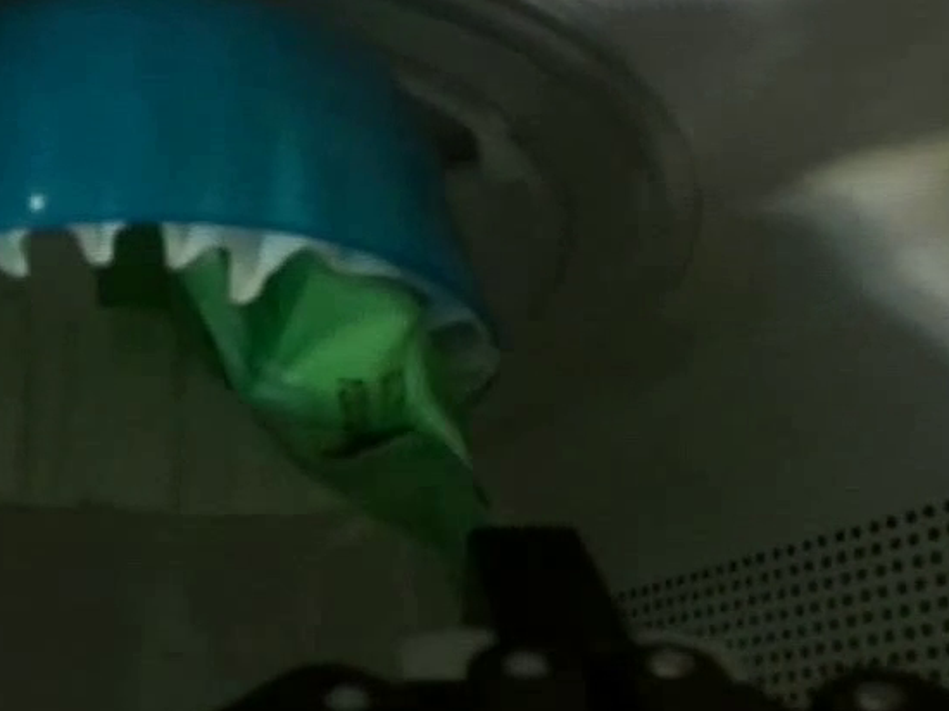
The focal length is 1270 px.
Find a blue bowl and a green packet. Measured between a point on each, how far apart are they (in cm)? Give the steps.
Blue bowl: at (107, 104), depth ≈ 17.9 cm
Green packet: at (321, 349), depth ≈ 18.2 cm
Difference in the image plane ≈ 4.6 cm
Depth difference = 18.2 - 17.9 = 0.3 cm
Distance = √(difference in the image plane² + depth difference²) = √(4.6² + 0.3²) = 4.6 cm
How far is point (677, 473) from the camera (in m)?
0.329
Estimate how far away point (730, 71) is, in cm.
22.3
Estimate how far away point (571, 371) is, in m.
0.334
